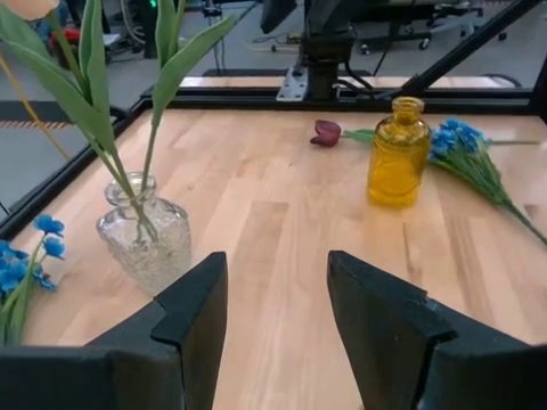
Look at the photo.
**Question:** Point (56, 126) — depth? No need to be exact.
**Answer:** 2.74 meters

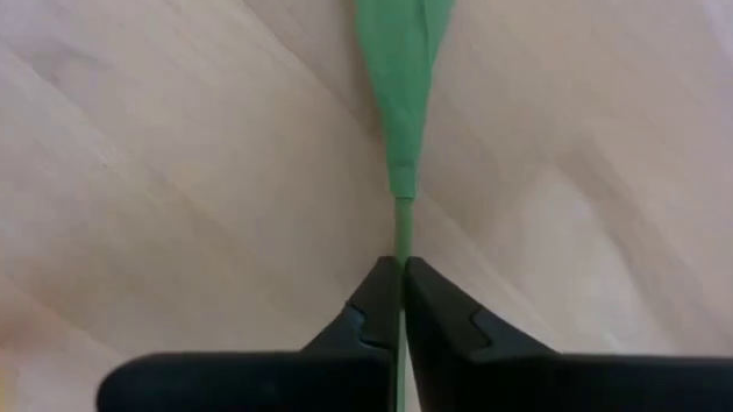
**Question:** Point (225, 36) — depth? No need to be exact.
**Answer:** 0.09 meters

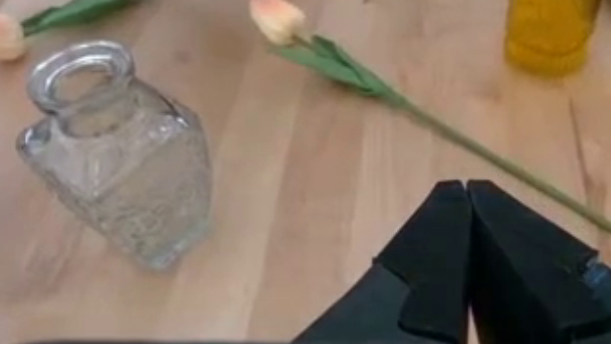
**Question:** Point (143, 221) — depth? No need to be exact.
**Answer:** 0.33 meters

